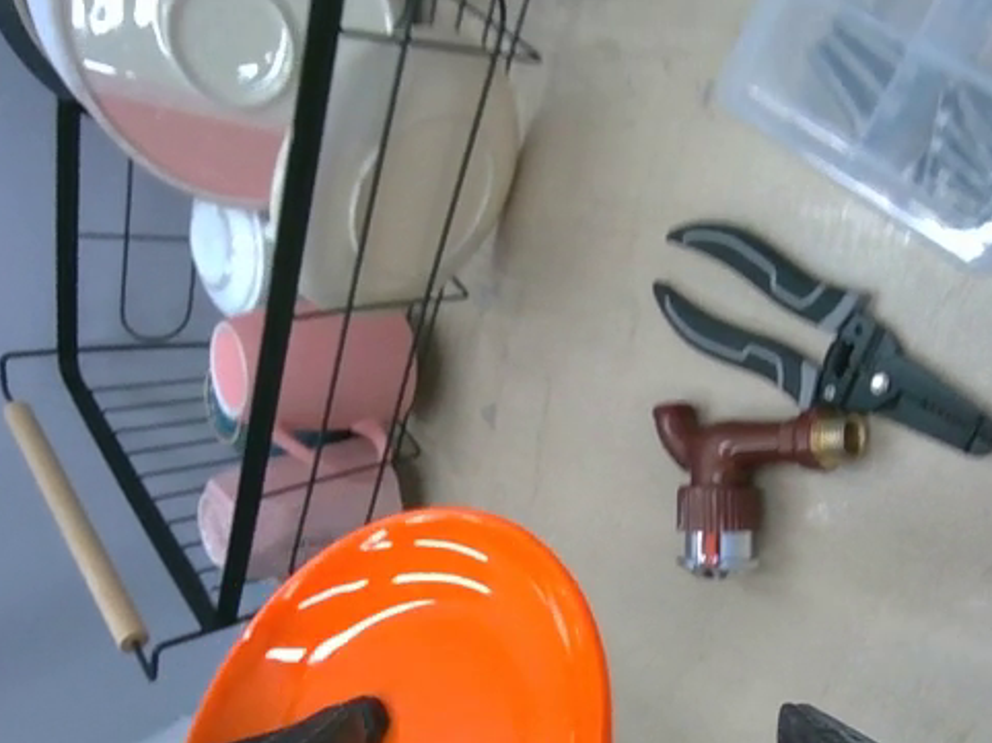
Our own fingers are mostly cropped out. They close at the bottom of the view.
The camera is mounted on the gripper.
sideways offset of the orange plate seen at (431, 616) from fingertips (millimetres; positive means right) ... -38
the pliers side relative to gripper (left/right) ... right
